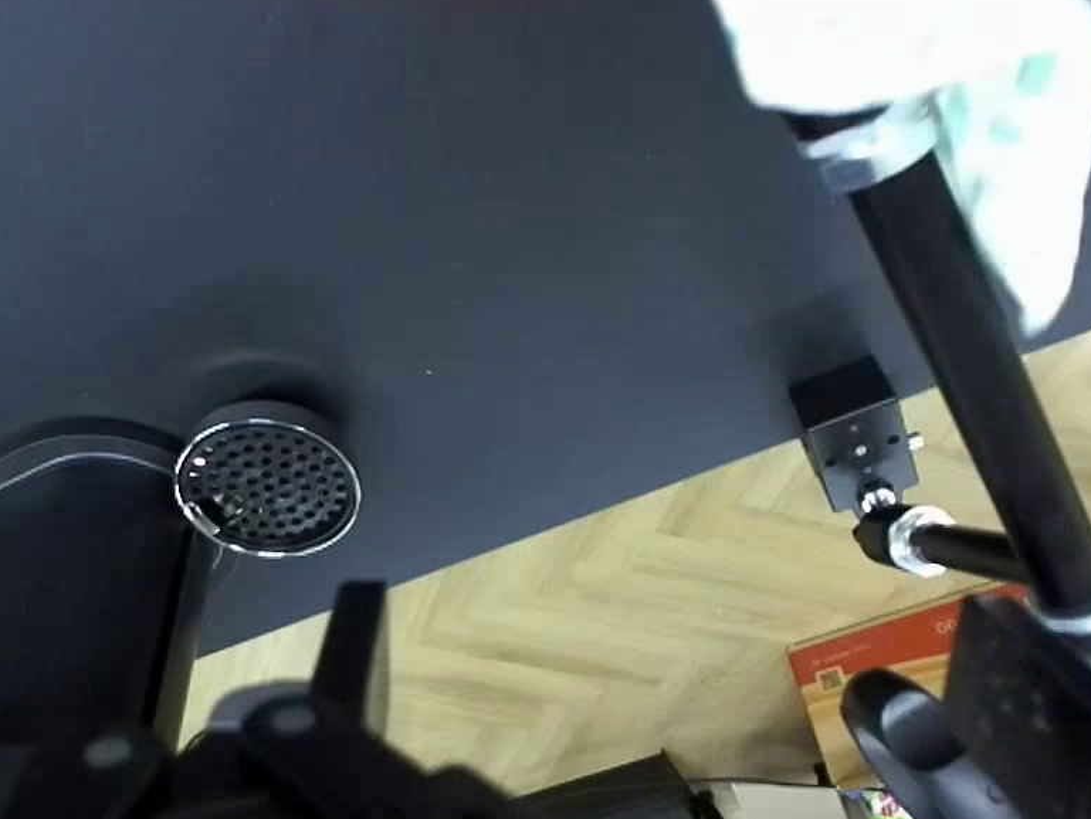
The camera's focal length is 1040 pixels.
If the photo were flipped vertically, which side would the cloth located at 965,91 be on, left or right?

right

Suppose the cloth located at 965,91 gets nudged to the right in the picture; would it end up more centred?

no

